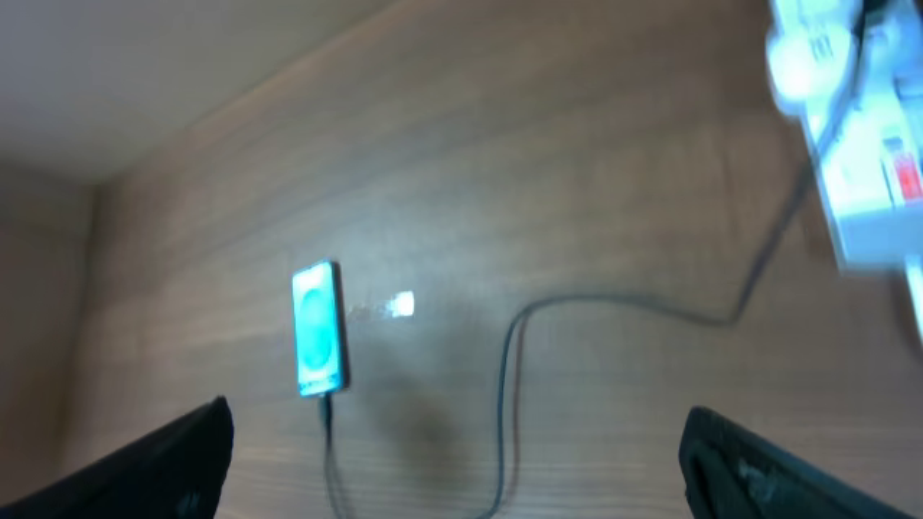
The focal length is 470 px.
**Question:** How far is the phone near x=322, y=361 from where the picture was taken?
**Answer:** 51.0cm.

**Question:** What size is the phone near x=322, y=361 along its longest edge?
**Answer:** 14.5cm.

